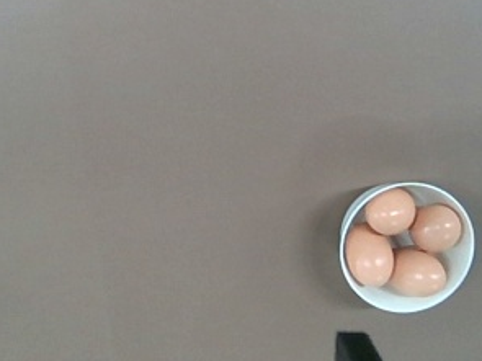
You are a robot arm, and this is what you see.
To push the orange-brown egg located at (368, 250) off the farther of the photo's left and right edges, which side of it do I poke, left or right? Answer: Right.
Which way should the gripper drift, left or right, to steer clear of the orange-brown egg located at (368, 250)? Answer: Left.
